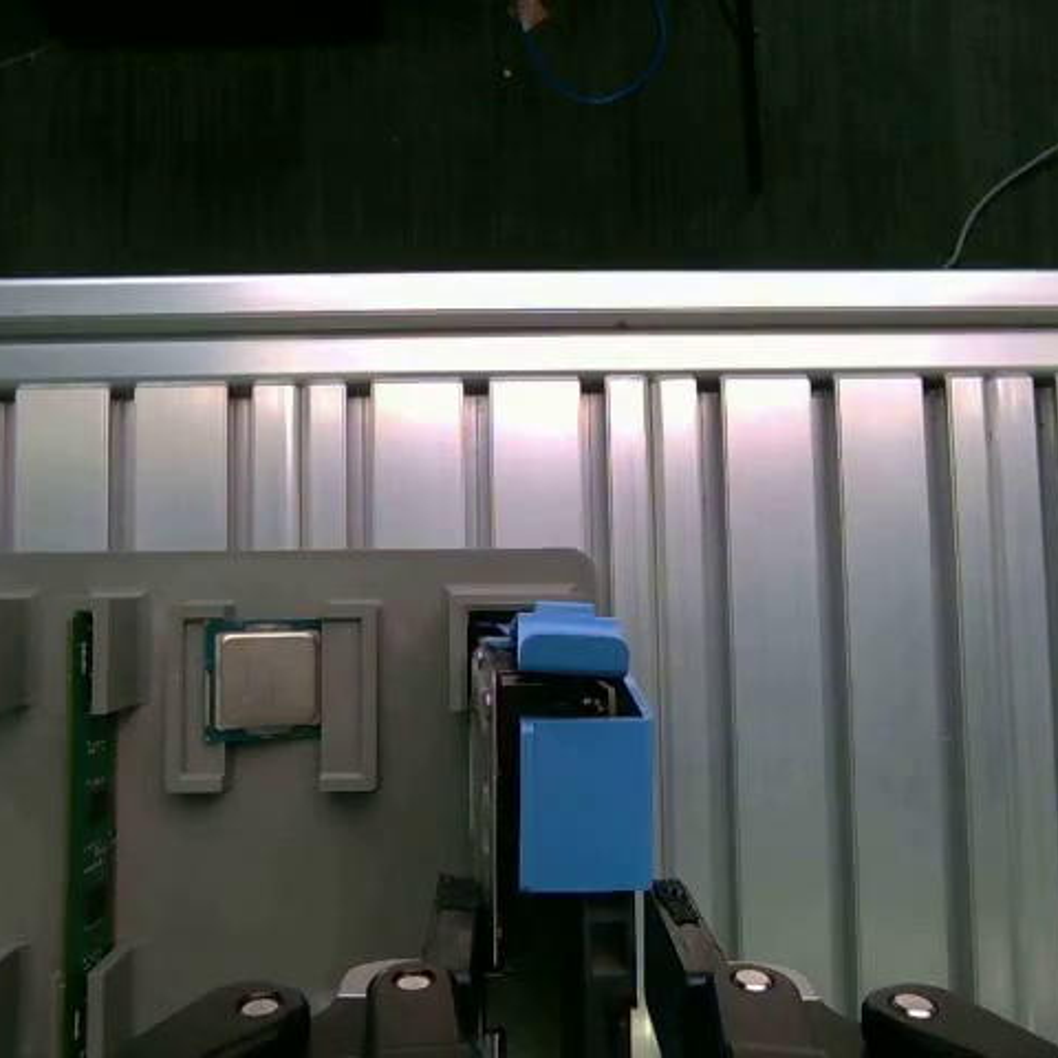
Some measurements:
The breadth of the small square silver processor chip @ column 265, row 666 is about 3.1 centimeters.
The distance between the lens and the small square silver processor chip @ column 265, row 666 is 26.6 centimeters.
